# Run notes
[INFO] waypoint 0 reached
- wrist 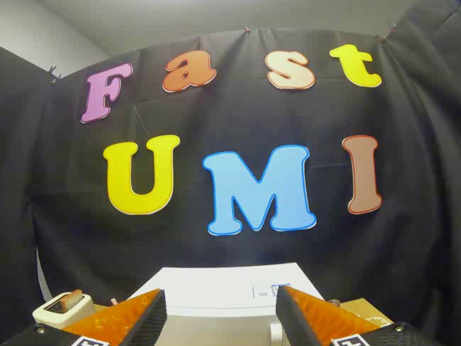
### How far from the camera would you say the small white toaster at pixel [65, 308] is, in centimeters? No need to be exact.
38

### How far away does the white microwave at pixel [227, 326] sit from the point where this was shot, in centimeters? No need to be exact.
33

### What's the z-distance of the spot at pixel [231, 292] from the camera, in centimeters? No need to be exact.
42

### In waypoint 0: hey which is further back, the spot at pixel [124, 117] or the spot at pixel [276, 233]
spot at pixel [124, 117]

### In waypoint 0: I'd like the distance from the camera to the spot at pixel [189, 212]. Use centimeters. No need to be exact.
71

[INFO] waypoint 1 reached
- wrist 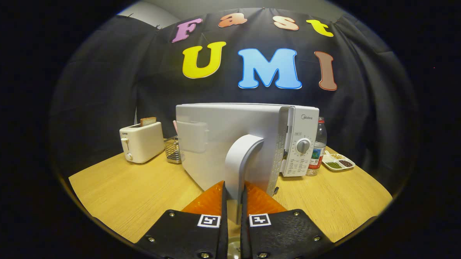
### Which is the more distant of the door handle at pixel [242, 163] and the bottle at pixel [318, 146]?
bottle

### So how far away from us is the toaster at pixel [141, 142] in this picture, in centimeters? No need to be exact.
39

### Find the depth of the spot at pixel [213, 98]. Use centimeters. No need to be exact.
68

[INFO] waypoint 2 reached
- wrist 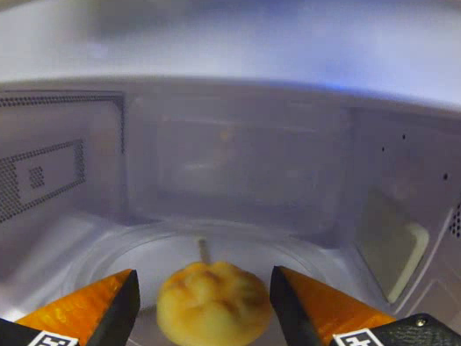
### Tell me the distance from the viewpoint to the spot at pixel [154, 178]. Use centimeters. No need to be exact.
30

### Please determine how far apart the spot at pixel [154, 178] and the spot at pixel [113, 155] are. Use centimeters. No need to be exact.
5

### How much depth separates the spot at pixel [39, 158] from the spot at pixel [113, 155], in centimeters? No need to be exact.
10

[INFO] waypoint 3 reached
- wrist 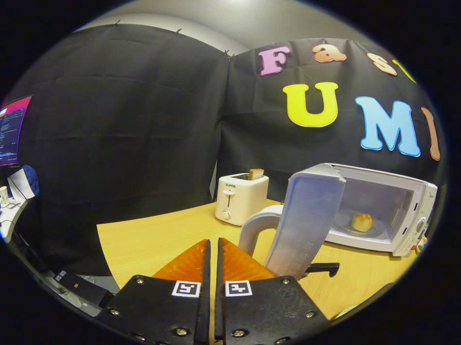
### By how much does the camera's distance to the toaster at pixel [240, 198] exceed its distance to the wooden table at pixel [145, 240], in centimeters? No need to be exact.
13

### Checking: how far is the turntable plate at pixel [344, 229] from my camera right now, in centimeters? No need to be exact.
30

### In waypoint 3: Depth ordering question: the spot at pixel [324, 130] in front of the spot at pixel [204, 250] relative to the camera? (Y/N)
N

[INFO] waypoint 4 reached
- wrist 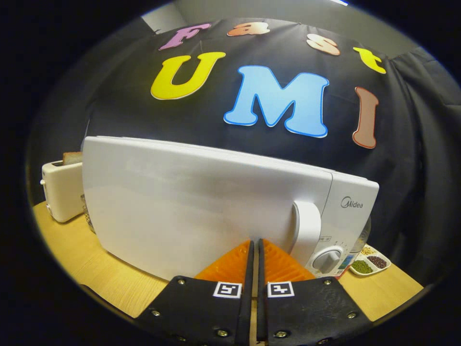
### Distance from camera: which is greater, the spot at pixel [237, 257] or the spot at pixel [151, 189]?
spot at pixel [151, 189]

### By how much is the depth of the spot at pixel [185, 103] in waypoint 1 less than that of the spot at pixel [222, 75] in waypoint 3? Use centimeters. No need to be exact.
23

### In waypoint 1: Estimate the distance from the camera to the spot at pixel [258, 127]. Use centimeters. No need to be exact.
12

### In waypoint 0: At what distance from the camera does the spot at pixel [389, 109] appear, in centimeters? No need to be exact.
72

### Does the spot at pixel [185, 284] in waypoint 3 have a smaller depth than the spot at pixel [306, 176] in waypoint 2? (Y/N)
Y

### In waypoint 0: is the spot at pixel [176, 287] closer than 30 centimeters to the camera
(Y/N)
N

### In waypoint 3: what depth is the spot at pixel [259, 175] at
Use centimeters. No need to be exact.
52

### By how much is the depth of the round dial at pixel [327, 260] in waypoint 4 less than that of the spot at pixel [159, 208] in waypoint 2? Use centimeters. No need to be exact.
19

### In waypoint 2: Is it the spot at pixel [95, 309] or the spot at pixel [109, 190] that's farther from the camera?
spot at pixel [109, 190]

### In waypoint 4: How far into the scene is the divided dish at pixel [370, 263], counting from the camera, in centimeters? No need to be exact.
20

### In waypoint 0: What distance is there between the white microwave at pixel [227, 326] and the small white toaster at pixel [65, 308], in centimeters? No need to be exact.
42

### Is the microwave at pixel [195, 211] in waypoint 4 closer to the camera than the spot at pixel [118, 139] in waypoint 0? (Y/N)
Y

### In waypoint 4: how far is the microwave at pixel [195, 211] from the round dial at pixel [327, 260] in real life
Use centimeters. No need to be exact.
15

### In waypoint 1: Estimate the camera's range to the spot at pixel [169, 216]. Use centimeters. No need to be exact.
6

